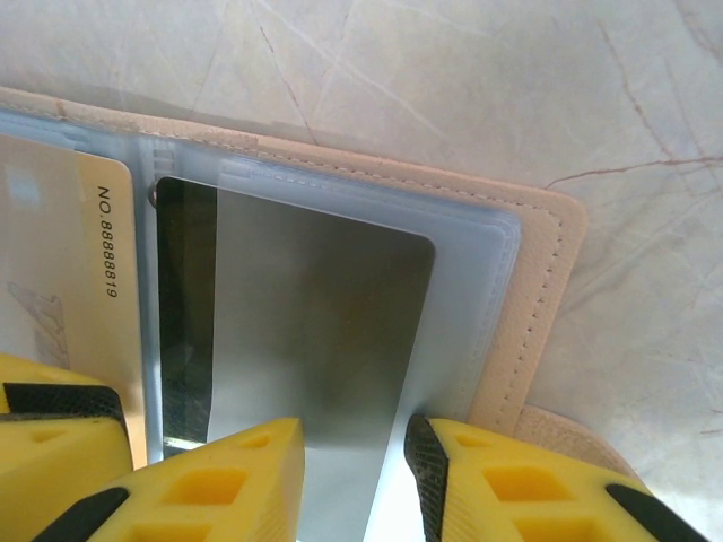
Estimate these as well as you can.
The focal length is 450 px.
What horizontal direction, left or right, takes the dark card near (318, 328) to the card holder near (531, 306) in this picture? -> right
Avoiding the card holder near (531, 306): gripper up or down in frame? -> down
